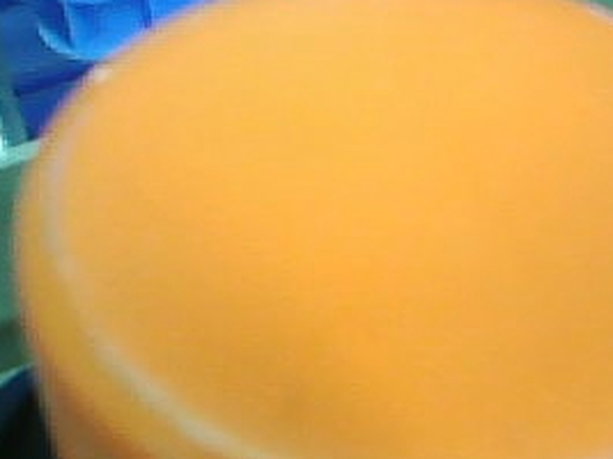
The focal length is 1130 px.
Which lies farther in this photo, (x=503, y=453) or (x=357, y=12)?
(x=357, y=12)

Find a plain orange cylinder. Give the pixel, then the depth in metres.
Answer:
(423, 327), 0.070 metres

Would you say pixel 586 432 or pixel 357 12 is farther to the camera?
pixel 357 12

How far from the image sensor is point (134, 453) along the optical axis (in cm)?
6.8

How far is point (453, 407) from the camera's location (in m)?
0.067

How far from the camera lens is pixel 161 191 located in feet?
0.251

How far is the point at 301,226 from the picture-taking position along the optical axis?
0.245 ft

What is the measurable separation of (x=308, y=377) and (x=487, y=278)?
1.4 centimetres

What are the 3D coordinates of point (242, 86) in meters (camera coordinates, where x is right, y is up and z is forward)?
(-0.005, 0.011, 0.083)

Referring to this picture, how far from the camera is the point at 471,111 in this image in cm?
8.1

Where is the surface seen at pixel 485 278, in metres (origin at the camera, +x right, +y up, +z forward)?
(0.012, -0.003, 0.072)

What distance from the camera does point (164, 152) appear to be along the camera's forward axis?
79mm

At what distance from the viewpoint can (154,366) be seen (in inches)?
2.70

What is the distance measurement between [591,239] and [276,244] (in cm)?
2.1

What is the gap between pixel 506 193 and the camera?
76 millimetres
